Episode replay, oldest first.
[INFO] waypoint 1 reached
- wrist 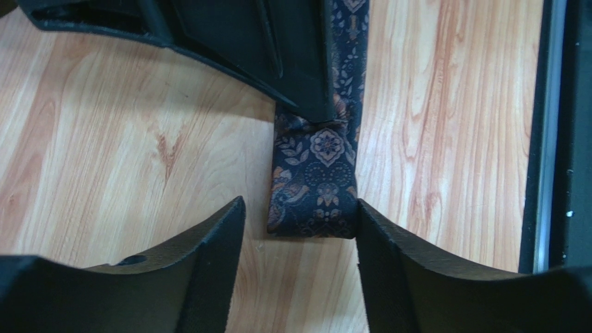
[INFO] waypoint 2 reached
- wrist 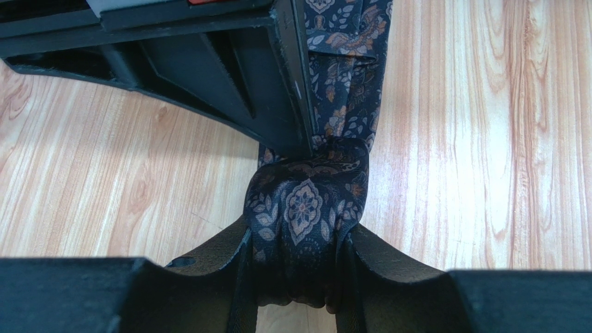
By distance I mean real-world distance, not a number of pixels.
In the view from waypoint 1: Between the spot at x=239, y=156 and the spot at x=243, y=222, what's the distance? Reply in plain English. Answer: Straight-line distance, the spot at x=239, y=156 to the spot at x=243, y=222: 3.6 cm.
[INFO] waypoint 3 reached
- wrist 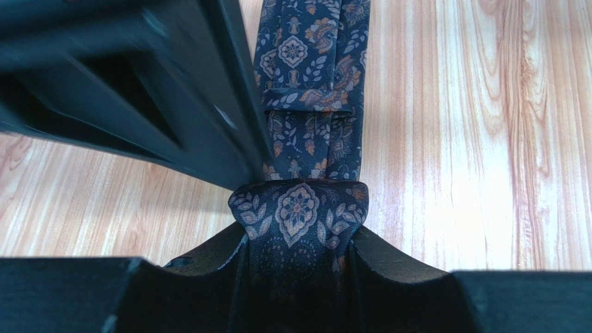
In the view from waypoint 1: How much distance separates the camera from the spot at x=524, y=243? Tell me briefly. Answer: The spot at x=524, y=243 is at a depth of 17.2 cm.
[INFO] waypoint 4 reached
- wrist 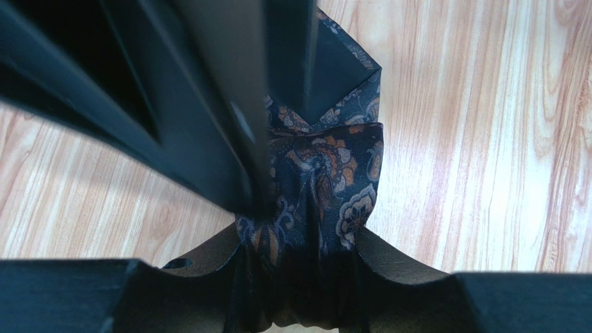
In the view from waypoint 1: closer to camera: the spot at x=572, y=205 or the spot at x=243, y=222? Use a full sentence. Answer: Out of the spot at x=572, y=205 and the spot at x=243, y=222, closest to the camera is the spot at x=243, y=222.
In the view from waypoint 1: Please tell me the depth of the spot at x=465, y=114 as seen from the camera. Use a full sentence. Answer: In camera coordinates, the spot at x=465, y=114 has a depth of 17.8 cm.
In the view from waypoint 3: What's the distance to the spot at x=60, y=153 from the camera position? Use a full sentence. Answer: The distance from the camera to the spot at x=60, y=153 is 18.6 cm.
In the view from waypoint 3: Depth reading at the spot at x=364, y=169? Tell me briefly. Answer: The spot at x=364, y=169 sits 15.7 cm from the camera.
